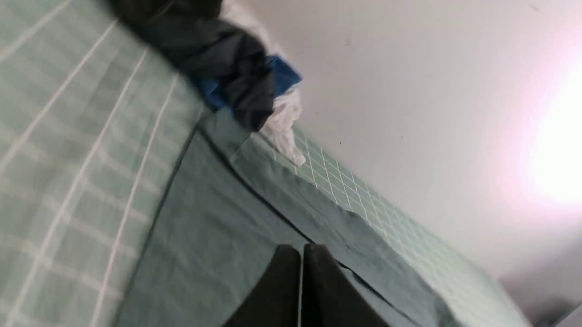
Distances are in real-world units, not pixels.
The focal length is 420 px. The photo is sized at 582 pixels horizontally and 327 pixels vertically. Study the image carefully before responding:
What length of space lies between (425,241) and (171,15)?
772mm

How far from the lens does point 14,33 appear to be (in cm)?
39.4

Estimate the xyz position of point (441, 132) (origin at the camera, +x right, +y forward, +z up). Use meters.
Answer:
(0.320, 0.894, 0.067)

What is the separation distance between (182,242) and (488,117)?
0.73m

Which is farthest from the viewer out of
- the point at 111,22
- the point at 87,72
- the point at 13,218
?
the point at 111,22

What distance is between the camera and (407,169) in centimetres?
94.6

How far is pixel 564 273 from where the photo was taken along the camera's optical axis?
1.20m

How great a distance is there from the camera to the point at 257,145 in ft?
2.08

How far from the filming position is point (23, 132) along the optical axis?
33.3 cm

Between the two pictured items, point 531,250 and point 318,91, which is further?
point 531,250

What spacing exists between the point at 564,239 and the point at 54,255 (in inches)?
48.22

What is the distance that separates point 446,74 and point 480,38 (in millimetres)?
83

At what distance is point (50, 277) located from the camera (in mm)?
274

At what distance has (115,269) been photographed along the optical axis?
1.029ft

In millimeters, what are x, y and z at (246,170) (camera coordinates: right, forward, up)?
(-58, 558, -9)

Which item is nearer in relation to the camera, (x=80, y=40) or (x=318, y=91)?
(x=80, y=40)

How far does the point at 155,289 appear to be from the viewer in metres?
0.33

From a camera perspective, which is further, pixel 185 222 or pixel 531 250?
pixel 531 250

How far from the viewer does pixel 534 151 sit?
939 mm

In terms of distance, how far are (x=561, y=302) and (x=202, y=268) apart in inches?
52.05

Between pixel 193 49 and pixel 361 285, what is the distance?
41.5 cm

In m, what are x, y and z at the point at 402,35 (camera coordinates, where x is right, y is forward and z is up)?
(0.203, 0.768, 0.232)

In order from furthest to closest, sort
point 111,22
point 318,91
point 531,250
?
1. point 531,250
2. point 318,91
3. point 111,22
